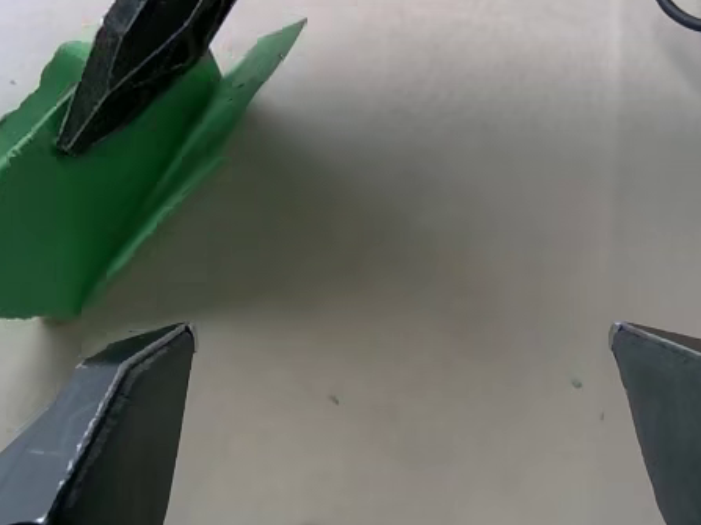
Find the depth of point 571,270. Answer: Close to 20.7 centimeters.
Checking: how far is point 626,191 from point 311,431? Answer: ~16.0 centimeters
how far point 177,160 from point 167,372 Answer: I get 11.7 centimeters.
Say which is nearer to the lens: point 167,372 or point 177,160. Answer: Point 167,372 is closer to the camera.
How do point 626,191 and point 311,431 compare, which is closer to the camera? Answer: That's point 311,431.
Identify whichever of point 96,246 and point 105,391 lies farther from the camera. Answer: The more distant is point 96,246.
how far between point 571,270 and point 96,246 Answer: Looks like 14.8 centimeters.
